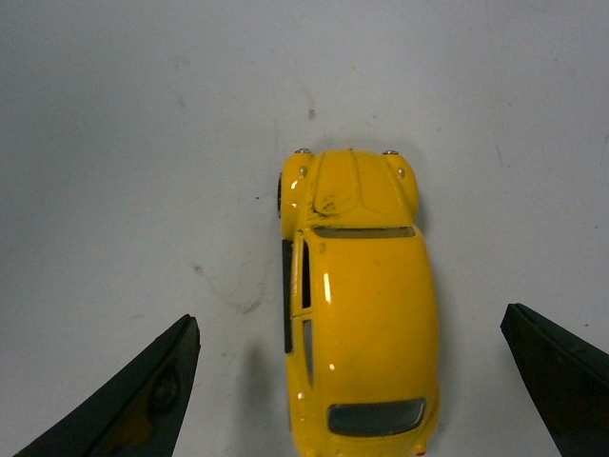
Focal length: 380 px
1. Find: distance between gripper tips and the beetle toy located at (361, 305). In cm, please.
That's about 1.0 centimeters.
